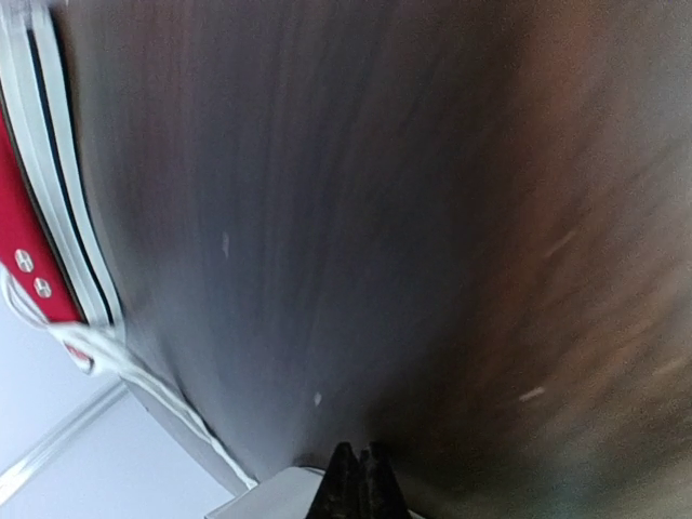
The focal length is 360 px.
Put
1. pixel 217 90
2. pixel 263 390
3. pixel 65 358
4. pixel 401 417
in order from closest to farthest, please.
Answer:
pixel 217 90
pixel 401 417
pixel 263 390
pixel 65 358

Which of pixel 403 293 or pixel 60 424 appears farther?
pixel 60 424

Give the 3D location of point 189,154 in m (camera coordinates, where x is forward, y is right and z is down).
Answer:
(0.073, -0.037, -0.026)

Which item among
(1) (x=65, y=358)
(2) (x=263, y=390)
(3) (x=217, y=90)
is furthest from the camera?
(1) (x=65, y=358)

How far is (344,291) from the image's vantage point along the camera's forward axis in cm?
6.7

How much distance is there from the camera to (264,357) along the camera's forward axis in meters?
0.10

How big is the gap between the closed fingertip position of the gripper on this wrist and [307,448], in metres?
0.04

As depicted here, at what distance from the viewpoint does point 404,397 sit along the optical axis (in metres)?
0.07

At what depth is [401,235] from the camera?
0.05m

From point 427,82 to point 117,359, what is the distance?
0.736 feet

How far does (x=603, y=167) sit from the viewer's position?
3.3cm

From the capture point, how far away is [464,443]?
2.82 inches

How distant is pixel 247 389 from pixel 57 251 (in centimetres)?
11.6

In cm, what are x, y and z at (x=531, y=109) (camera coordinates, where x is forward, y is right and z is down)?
(3.4, 1.9, -1.8)

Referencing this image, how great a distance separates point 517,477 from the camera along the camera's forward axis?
0.07m

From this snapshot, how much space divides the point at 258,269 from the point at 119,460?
66.9cm

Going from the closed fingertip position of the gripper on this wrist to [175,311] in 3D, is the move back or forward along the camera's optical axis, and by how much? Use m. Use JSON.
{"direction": "forward", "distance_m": 0.038}

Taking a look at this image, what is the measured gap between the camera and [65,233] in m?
0.14

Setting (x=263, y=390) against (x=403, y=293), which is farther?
(x=263, y=390)

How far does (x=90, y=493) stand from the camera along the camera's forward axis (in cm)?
43.5

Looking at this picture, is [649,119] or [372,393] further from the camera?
[372,393]

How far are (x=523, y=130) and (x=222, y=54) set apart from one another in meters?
0.05

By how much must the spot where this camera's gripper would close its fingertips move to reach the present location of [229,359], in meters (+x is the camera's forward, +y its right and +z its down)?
(0.029, -0.046, -0.021)

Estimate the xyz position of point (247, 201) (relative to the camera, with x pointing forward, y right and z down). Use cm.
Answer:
(7.0, -2.2, -1.4)

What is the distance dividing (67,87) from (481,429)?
0.17 meters

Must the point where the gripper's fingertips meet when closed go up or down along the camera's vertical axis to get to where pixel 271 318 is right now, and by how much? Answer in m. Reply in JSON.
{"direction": "up", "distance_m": 0.041}
